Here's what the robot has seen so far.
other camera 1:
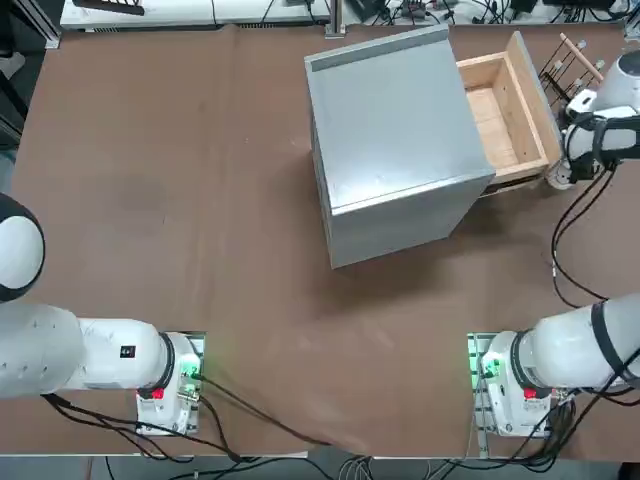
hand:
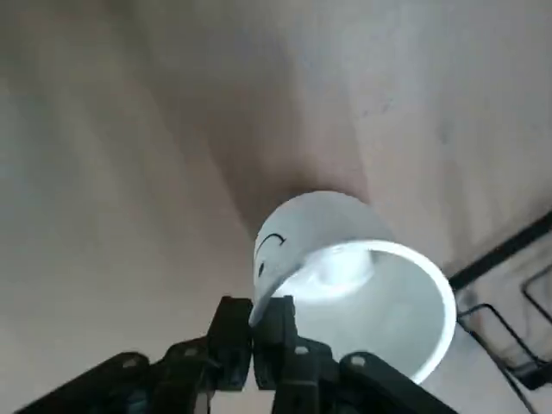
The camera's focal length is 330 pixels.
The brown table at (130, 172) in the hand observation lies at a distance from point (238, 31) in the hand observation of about 11.3 cm.
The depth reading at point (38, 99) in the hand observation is 20.5 cm.
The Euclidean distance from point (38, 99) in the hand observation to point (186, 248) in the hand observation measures 13.3 cm.
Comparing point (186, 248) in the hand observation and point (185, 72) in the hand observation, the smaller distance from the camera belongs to point (185, 72) in the hand observation.
